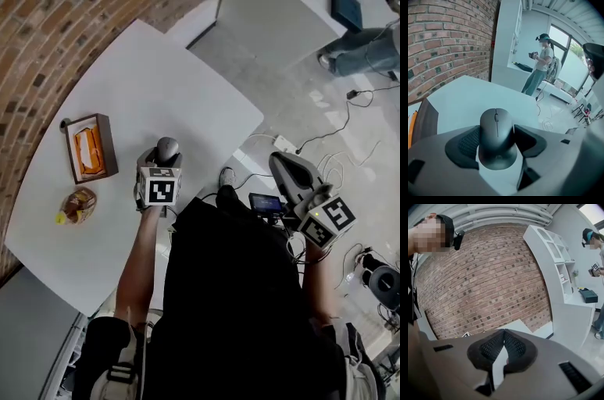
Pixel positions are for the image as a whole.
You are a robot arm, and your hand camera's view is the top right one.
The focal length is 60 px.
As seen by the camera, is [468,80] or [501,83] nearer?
[468,80]

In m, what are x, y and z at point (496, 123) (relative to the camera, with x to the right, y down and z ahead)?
(-0.014, 0.040, 0.083)

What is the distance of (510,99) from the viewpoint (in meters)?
0.31

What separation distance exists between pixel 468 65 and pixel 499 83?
2.096 ft

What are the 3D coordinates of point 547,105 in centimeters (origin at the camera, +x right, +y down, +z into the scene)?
(132.5, 22.5, 168.9)

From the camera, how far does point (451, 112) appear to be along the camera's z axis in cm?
17.1

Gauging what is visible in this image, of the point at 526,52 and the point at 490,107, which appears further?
the point at 526,52

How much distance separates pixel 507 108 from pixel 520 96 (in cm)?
13.2

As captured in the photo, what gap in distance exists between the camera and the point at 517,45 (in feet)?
4.25

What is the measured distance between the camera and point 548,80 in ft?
7.27

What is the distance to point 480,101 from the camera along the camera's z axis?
0.830 ft

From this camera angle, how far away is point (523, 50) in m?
1.48

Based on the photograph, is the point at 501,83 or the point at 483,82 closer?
the point at 483,82

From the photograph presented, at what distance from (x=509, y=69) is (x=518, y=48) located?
3.850 feet

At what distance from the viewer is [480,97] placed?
0.885 feet

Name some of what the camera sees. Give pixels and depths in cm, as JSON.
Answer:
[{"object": "dark grey computer mouse", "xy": [496, 134], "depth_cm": 7.4}]

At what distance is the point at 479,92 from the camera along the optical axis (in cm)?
29.3

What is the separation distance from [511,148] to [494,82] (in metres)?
1.06
